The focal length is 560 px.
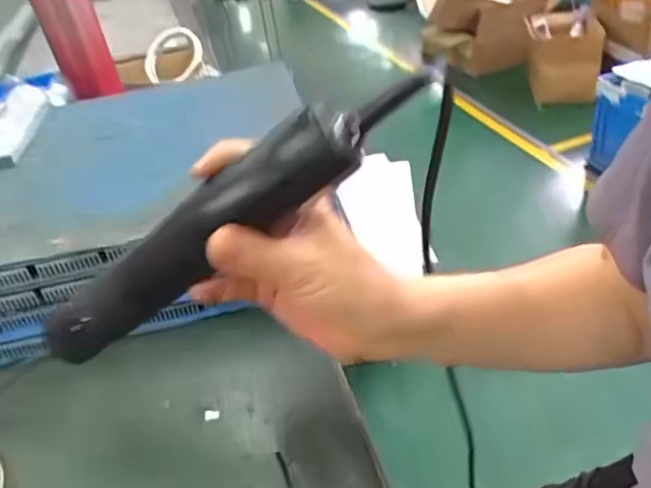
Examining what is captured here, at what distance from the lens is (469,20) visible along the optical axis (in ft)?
8.272

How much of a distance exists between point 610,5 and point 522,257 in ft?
3.858

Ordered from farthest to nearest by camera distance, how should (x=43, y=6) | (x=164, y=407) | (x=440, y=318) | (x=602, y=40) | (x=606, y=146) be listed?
(x=602, y=40)
(x=606, y=146)
(x=43, y=6)
(x=164, y=407)
(x=440, y=318)

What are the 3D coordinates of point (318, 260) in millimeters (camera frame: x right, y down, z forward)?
(-3, 8, 262)

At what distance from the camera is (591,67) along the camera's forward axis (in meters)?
2.304

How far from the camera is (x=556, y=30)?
244.7cm

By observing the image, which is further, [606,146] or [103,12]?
[606,146]

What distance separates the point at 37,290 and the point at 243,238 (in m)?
0.207

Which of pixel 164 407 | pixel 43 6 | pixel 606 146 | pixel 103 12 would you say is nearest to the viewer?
pixel 164 407

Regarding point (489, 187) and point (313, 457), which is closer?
point (313, 457)

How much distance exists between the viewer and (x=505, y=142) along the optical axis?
74.98 inches

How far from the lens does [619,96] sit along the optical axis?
1.708 m

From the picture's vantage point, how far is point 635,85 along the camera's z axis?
1.705 meters

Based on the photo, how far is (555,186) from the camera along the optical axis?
2052mm

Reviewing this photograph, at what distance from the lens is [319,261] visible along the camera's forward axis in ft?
0.859

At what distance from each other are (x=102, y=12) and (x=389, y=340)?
1.198m

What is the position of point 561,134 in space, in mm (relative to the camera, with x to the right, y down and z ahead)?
(994, -460, 2302)

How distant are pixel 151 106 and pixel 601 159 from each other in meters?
1.659

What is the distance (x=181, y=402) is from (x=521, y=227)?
1936 millimetres

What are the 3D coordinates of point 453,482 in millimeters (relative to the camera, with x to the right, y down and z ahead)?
(201, 373, 860)

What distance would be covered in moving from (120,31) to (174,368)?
3.250 ft

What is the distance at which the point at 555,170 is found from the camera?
2042 millimetres

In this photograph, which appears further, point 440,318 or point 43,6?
point 43,6
